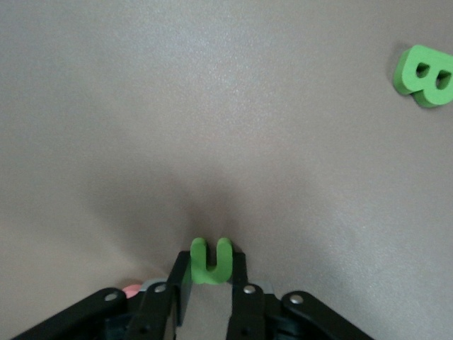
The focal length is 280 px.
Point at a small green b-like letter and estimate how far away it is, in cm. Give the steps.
Position in the image: (423, 71)
Edges: (423, 46), (423, 106)
Apparent size = 106 - 46 = 60 px
Physical size ≈ 3.0 cm
Depth = focal length × physical size / apparent size = 280 × 3.0 / 60 = 14.0 cm
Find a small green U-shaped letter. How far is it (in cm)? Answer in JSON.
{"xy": [217, 274], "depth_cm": 14.8}
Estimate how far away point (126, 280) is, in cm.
15.8
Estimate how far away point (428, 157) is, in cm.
15.1
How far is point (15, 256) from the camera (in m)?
0.16
